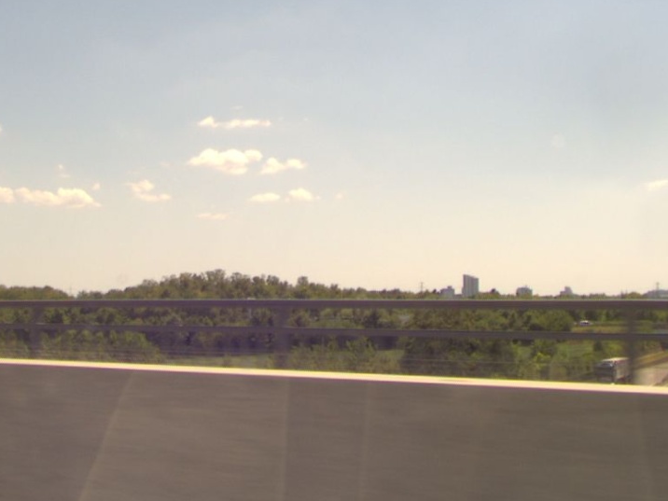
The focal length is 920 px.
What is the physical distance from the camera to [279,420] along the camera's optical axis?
242 ft

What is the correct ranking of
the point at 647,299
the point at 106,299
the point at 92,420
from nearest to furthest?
the point at 647,299, the point at 106,299, the point at 92,420

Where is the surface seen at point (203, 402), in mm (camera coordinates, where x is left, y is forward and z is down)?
(910, 6256, 1016)

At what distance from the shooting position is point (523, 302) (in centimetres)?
536

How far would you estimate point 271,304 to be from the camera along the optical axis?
5.95 metres

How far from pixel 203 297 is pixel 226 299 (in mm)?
178

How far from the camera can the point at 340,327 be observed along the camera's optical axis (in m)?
5.80

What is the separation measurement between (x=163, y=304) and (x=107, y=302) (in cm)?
48

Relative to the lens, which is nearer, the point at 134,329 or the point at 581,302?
the point at 581,302

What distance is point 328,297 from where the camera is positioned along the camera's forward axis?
5779 mm

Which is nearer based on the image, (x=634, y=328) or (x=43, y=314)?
(x=634, y=328)

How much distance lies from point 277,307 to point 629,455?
64202 millimetres

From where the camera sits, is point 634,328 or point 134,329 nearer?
point 634,328

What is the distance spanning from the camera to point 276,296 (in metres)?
6.03

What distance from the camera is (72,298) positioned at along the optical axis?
6603 mm

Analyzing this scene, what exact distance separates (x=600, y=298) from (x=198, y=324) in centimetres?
260

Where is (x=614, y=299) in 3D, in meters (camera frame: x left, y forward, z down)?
(-1.48, 5.14, 0.25)

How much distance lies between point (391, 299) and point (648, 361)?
1.46 m

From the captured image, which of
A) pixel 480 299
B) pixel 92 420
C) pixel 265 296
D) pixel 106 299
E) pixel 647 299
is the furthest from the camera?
pixel 92 420

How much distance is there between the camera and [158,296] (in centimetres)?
650

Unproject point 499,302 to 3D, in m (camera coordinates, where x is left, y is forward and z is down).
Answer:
(-0.92, 5.40, 0.29)

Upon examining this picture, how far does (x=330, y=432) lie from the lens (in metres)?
67.5

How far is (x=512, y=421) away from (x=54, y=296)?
3.46 metres
